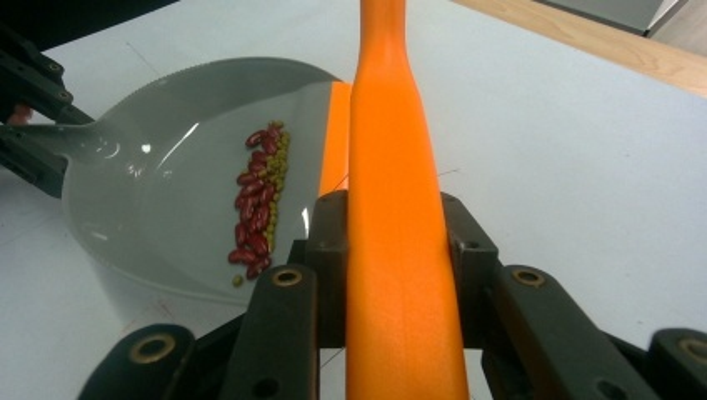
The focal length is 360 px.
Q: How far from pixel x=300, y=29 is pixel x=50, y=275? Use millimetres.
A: 306
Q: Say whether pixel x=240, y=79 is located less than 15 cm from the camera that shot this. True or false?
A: false
